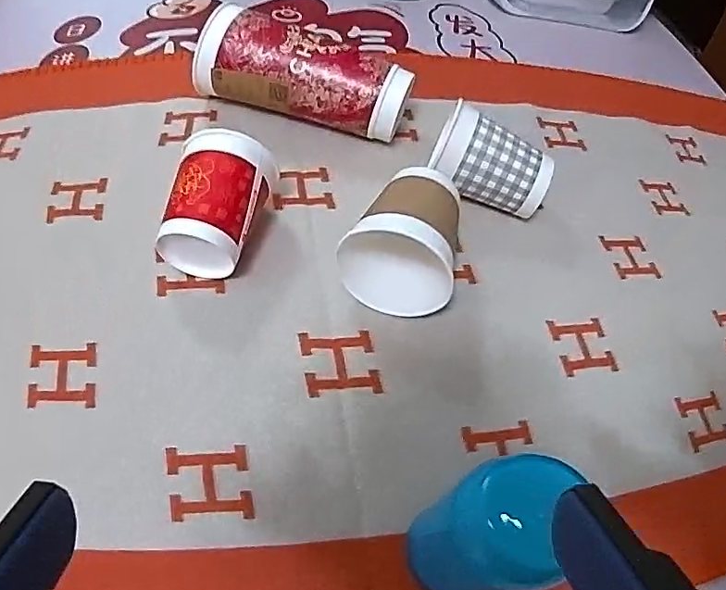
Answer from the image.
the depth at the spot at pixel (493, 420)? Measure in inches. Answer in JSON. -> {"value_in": 13.8}
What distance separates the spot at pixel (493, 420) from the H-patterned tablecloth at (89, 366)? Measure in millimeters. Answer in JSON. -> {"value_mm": 260}
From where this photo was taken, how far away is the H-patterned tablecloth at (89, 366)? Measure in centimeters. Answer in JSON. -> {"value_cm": 32.9}
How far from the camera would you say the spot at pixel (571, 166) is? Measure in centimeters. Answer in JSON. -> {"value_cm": 50.9}
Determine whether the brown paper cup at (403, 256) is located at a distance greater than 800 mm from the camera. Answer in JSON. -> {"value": false}
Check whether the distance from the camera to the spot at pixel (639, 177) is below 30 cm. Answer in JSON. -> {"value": false}
